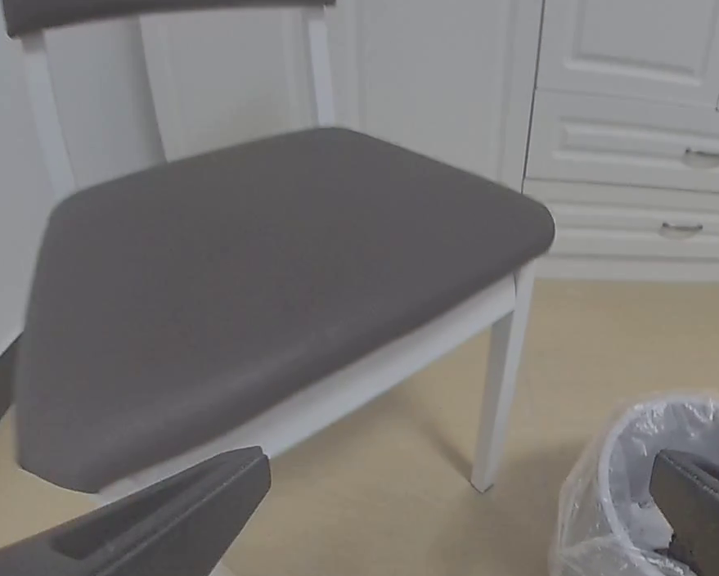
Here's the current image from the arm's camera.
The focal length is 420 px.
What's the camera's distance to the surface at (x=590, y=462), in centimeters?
It's about 34.3 cm away.
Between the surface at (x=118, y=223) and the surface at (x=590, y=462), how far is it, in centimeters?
I'd say 46.8 cm.
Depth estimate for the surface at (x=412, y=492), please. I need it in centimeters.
Depth: 58.2 cm.
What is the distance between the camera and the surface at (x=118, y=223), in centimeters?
Close to 34.5 cm.
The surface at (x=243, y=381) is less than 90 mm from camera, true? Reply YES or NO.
NO
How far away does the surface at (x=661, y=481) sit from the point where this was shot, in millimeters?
75 mm or so.
